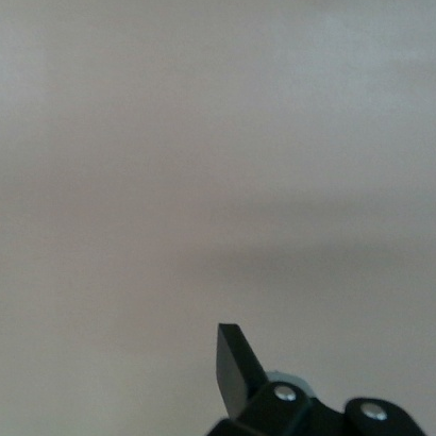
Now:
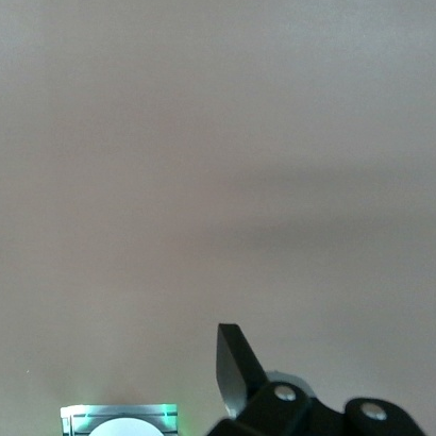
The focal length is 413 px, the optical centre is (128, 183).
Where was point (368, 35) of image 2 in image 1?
[372, 98]
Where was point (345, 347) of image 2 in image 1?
hidden
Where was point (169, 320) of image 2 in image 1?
[170, 386]
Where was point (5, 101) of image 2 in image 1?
[5, 157]
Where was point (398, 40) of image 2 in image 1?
[402, 103]
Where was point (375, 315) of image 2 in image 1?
[388, 383]
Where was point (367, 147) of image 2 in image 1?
[374, 208]
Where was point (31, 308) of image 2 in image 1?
[24, 372]
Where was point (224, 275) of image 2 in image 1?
hidden
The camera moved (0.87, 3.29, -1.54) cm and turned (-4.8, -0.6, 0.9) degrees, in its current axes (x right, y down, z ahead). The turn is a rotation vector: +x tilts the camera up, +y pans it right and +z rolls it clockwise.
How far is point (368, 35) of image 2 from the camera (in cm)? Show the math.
Same point in image 1: (372, 98)
Lens distortion: small
With the camera's turn undone = (372, 98) rotated by (4.8, 0.6, -0.9) degrees = (382, 57)
Shift in y = 57 - 35 = 22 px
Pixels from centre = 57 - 183 = -126 px
Depth = (focal length × move down - pixels from centre × move ahead) / shift = (413 × 3.29 - (-126) × (-1.54)) / 22 = (1358.77 - 194.04) / 22 = 1164.73 / 22 = 52.9 cm
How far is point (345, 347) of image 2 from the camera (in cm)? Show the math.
Same point in image 1: hidden, so can't triangulate
Depth ≈ 65.4 cm
